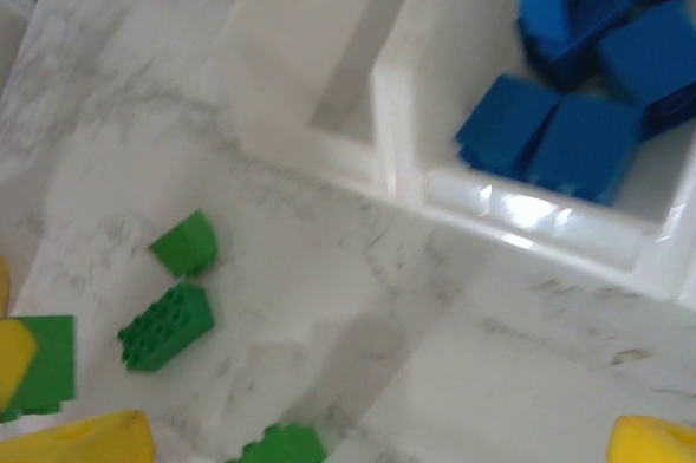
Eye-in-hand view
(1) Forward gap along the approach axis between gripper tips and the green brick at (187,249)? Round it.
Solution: 21 cm.
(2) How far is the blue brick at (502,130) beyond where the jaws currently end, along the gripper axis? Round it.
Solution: 14 cm.
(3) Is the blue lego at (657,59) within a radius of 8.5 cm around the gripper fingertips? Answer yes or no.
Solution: No.
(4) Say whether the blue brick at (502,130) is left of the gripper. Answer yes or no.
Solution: No.
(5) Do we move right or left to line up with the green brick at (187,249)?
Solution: Left.
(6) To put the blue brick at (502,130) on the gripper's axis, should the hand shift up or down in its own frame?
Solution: Up.
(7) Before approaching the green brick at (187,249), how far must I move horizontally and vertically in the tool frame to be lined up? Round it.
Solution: 13 cm to the left, then 5 cm down.
